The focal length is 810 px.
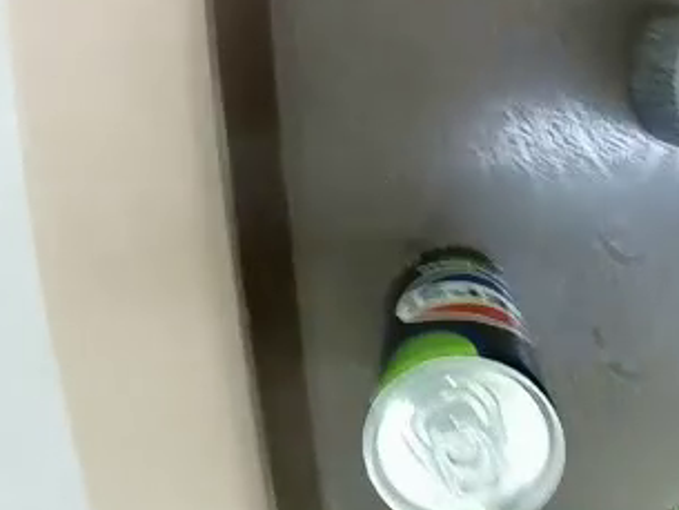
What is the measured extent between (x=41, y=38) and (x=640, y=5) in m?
0.234

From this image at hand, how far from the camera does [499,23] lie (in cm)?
28.9

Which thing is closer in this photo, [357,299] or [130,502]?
[357,299]

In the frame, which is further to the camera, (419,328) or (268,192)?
(268,192)

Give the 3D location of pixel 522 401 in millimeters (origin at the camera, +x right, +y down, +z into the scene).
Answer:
(47, 38, 201)

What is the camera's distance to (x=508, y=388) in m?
0.201

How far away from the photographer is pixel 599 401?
1.063ft

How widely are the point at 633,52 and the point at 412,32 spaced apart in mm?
85

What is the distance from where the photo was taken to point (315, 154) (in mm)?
307

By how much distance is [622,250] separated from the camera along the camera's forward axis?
0.307 metres

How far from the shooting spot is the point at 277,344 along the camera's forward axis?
0.315 metres

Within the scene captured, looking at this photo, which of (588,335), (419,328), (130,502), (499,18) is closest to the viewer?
(419,328)

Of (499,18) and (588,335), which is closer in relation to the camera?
(499,18)

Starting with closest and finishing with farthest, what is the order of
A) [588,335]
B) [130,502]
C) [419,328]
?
1. [419,328]
2. [588,335]
3. [130,502]

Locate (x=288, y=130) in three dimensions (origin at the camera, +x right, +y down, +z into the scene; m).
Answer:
(-0.020, -0.047, 0.305)

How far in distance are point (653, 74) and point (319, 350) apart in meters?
0.168

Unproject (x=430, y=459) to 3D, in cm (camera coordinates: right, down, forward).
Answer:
(2.4, 5.4, 20.7)

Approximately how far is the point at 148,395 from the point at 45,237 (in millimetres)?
80

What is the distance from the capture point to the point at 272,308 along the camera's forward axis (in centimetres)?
31.1

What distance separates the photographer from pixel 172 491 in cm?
35.0

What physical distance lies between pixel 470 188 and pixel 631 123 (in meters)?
0.068

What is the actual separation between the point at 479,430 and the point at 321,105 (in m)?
0.148

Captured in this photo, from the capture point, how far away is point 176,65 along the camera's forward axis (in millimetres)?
302
